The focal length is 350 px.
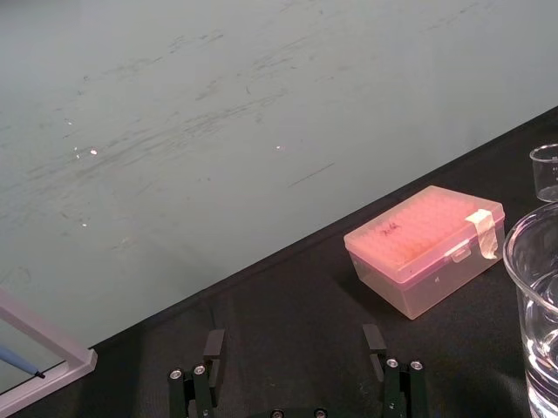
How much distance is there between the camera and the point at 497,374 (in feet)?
0.68

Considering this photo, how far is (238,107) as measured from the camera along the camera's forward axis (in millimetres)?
624

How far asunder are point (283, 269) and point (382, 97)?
0.46m

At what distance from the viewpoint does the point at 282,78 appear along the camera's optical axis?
0.63 meters

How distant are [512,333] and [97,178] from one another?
61.0 cm

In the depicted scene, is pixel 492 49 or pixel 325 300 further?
pixel 492 49

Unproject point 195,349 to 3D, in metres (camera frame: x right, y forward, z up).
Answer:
(-0.089, 0.355, -0.145)

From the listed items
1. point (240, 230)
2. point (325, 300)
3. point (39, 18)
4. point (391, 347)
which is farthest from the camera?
point (240, 230)

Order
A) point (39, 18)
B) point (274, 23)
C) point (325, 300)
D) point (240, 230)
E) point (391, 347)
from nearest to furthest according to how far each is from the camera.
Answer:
1. point (391, 347)
2. point (325, 300)
3. point (39, 18)
4. point (274, 23)
5. point (240, 230)

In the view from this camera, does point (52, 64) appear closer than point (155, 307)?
Yes

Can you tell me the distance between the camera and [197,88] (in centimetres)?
59.3

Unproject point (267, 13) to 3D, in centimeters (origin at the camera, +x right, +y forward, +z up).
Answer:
(-2.5, 58.7, 33.5)

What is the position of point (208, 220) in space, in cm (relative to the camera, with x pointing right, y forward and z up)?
(-14.3, 67.7, -2.3)

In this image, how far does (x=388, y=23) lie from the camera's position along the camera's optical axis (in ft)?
2.14

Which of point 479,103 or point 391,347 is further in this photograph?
point 479,103

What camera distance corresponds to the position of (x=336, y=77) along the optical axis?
657mm

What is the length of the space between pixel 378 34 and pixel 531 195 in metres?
0.45

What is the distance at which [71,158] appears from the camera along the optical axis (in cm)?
56.8

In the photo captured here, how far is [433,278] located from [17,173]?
62.4 cm

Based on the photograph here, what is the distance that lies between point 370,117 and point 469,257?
1.612 ft

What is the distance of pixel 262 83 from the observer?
622 mm

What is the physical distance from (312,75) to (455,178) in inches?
13.39

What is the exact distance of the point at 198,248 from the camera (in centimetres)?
68.9
